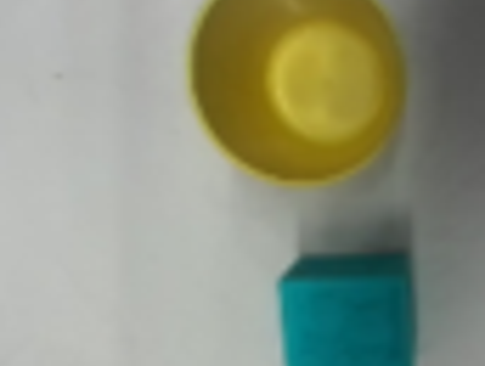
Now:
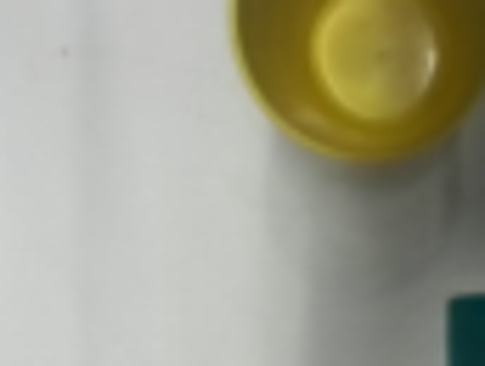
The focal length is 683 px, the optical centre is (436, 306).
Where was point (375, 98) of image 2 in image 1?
[321, 121]
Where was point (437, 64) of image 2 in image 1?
[373, 90]
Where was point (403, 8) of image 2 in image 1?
[345, 44]
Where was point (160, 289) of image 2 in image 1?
[141, 277]
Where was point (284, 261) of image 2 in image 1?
[246, 256]
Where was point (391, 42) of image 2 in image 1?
[335, 73]
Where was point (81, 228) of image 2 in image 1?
[74, 224]
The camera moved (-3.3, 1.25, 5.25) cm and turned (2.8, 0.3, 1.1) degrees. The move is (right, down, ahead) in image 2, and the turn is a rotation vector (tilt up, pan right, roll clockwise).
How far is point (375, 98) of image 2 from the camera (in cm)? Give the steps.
In image 1: (321, 121)
Lens distortion: small
With the camera's turn undone = (321, 121) rotated by (-2.8, -0.3, -1.1) degrees = (316, 158)
Disparity in y = 158 − 98 = 60 px
Pixels from centre = 158 − 306 = -148 px
Depth = (focal length × move down − pixels from centre × move ahead) / disparity = (683 × 1.25 − (-148) × 5.25) / 60 = (853.75 − (-777)) / 60 = 1630.75 / 60 = 27.2 cm
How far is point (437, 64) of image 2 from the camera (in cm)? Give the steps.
In image 1: (373, 90)
Lens distortion: small
With the camera's turn undone = (373, 90) rotated by (-2.8, -0.3, -1.1) degrees = (367, 127)
Disparity in x = 367 − 437 = -70 px
Pixels from centre = 367 − 436 = -69 px
Depth = (focal length × move right − pixels from centre × move ahead) / disparity = (683 × (-3.3) − (-69) × 5.25) / (-70) = (-2253.9 − (-362.25)) / (-70) = -1891.65 / (-70) = 27.0 cm
